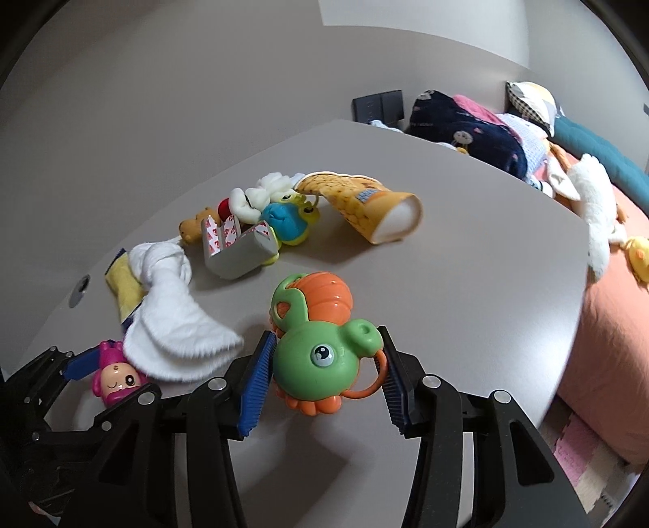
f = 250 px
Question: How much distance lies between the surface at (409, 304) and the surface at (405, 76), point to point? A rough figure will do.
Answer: 25 inches

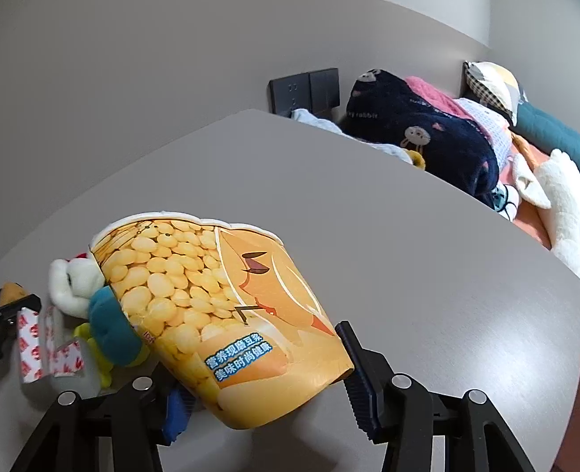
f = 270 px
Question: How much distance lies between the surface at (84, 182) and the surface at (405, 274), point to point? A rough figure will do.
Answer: 14 inches

